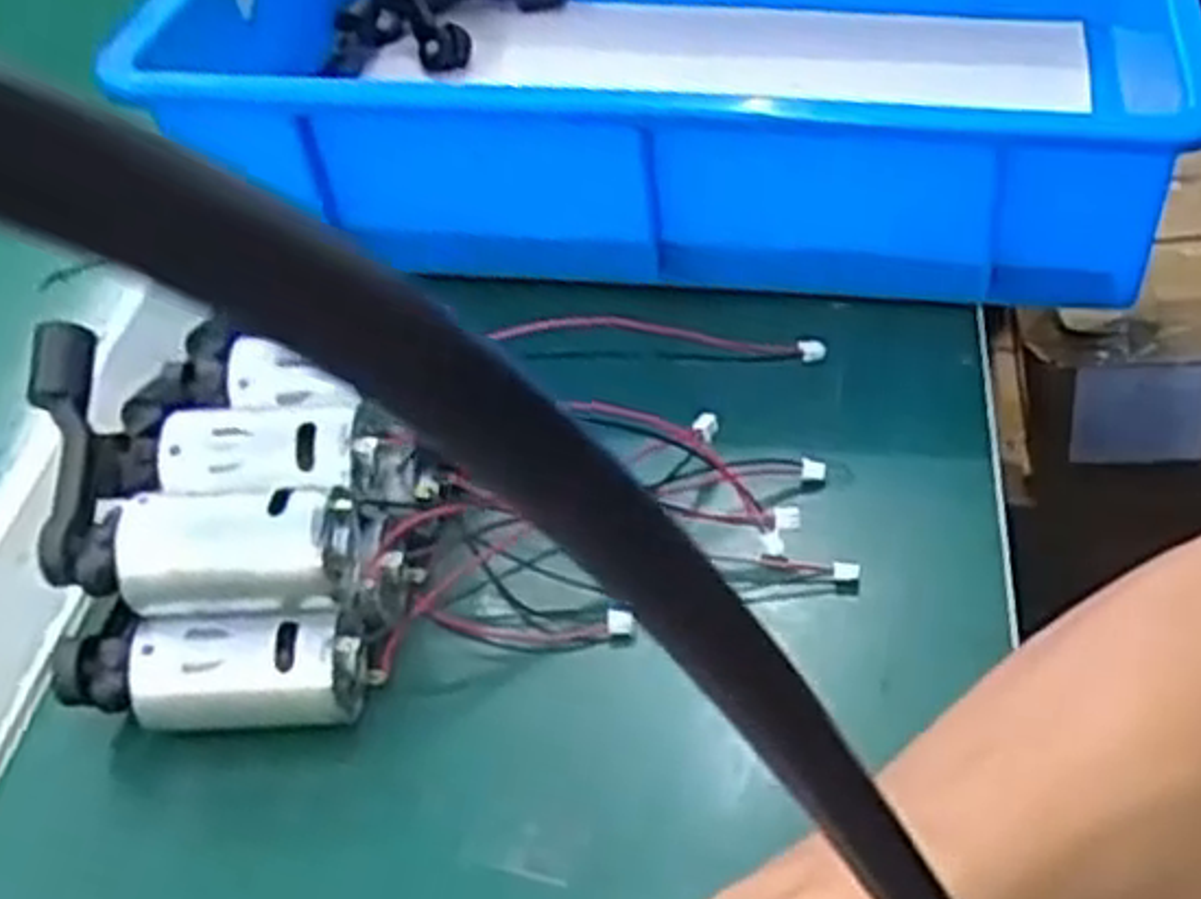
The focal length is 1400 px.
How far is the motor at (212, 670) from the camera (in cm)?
40.2
